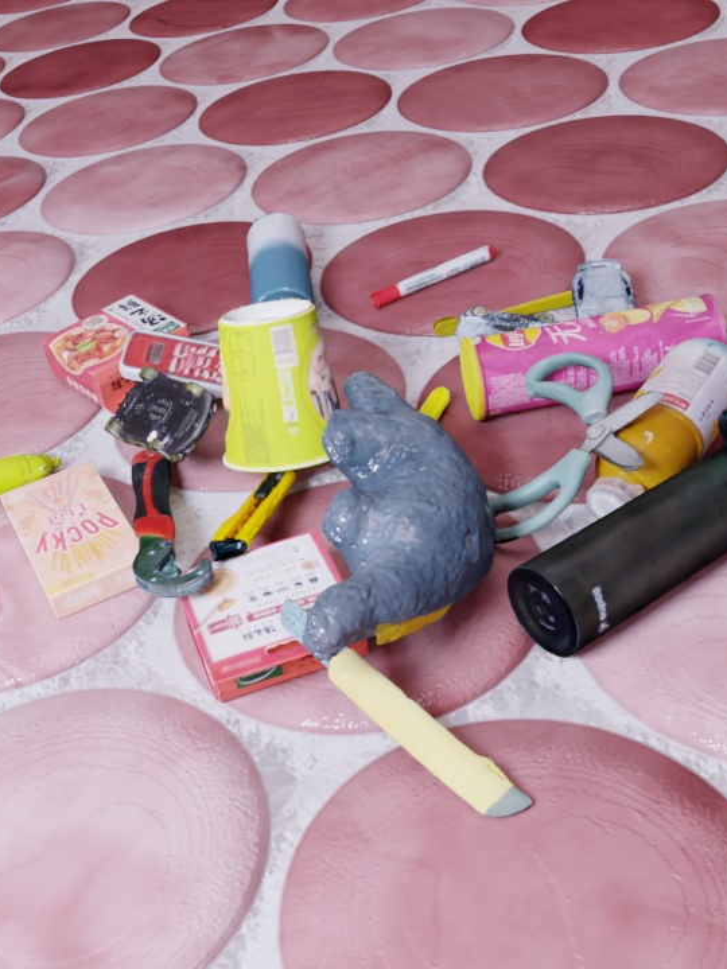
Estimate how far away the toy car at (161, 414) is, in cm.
107.0
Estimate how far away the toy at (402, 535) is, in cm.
88.1
